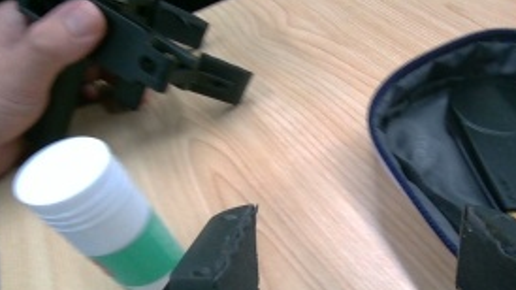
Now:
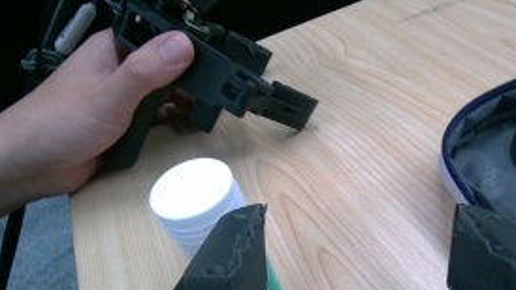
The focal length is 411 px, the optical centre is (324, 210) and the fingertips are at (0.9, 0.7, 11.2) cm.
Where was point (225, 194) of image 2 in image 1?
[100, 174]
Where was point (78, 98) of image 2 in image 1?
out of view
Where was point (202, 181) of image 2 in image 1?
[76, 163]
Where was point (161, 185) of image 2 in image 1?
[31, 169]
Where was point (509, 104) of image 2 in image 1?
[443, 70]
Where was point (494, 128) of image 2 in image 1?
[430, 96]
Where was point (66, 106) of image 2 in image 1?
out of view
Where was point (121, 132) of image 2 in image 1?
[37, 113]
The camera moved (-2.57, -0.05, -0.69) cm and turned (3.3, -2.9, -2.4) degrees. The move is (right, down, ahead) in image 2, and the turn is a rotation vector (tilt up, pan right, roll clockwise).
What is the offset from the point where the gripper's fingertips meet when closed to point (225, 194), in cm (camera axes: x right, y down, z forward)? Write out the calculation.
Match in image 1: (100, 174)
Lens distortion: small
Without the rotation = (100, 174) rotated by (-3.3, 2.9, 2.4) degrees = (128, 190)
Disparity in x = 128 − 225 = -97 px
Pixels from centre = 128 − 324 = -196 px
Depth = (focal length × move right − pixels from centre × move ahead) / disparity = (411 × (-2.57) − (-196) × (-0.69)) / (-97) = (-1056.27 − 135.24) / (-97) = -1191.51 / (-97) = 12.3 cm
Right of the camera = (x − centre x) × depth / focal length = (225 − 324) × 12.3 / 411 = -3.0 cm
Down from the camera = (y − centre y) × depth / focal length = (194 − 210) × 12.3 / 411 = -0.5 cm
From the fingertips = (right, down, depth) − fingertips = (-3.0, -0.5, 12.3) − (0.9, 0.7, 11.2) = (-3.9, -1.2, 1.1) cm
If I closed now, would that point be between the fingertips? maybe
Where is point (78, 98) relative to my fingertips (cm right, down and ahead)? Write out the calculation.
Match in image 1: out of view, so can't triangulate
Depth by eye ≈ 23.6 cm
Right of the camera ≈ -14.3 cm
Down from the camera ≈ -6.5 cm
From the fingertips = (right, down, depth) − fingertips = (-14.3, -6.5, 23.6) − (0.9, 0.7, 11.2) = (-15.2, -7.2, 12.4) cm
If I closed now, would that point be between the fingertips? no
